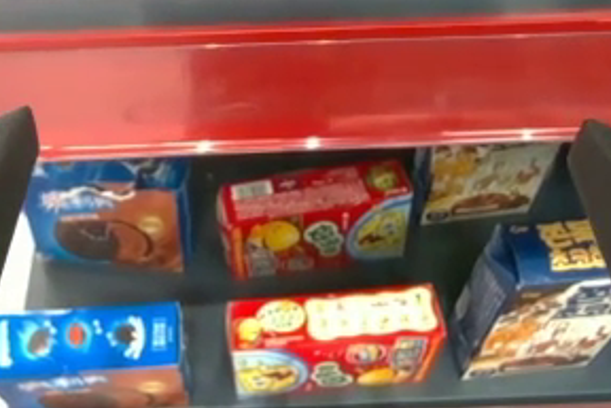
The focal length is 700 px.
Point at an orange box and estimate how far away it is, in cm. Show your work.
Pixel: (329, 341)
Endpoints: (232, 349), (443, 331)
Size in the image = √((443 - 232)² + (349 - 331)²) = 212 px
Physical size ≈ 15.0 cm
Depth = focal length · physical size / size in the image = 700 · 15.0 / 212 = 49.5 cm
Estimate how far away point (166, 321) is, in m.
0.49
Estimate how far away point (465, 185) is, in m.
0.60
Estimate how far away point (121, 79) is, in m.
0.21
